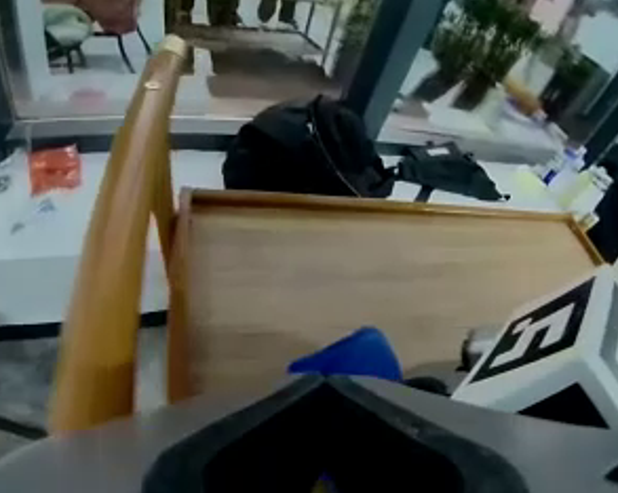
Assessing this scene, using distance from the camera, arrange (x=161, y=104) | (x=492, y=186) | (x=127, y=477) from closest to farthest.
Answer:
(x=127, y=477) < (x=161, y=104) < (x=492, y=186)

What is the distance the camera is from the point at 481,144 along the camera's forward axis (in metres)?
1.127

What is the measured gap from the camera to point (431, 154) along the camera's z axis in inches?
35.64

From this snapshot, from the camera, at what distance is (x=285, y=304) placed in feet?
0.876

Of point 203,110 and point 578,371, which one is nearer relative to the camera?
point 578,371

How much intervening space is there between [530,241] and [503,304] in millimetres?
154

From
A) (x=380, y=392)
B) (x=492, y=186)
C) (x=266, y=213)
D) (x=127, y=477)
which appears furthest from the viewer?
(x=492, y=186)

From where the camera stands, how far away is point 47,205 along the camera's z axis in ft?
1.723

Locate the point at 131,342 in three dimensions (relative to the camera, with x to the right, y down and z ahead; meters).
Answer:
(-0.064, 0.036, 0.107)

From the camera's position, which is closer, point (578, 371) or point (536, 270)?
point (578, 371)

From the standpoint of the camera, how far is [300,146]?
0.640 meters

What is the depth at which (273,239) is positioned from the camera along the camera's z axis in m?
0.298

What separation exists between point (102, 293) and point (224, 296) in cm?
15.6

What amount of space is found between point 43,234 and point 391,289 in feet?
1.990

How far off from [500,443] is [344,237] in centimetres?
26.9

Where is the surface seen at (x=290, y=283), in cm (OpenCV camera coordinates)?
(-1.7, 3.3, 27.9)

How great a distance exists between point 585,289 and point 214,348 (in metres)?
0.227

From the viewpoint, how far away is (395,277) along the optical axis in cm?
31.4

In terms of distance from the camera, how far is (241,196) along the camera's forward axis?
0.982ft

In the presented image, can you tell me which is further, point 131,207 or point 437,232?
point 437,232

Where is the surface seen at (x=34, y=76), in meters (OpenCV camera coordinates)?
(-0.734, -0.436, 0.623)

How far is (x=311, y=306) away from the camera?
0.272 m

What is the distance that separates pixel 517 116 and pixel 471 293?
141.9 centimetres
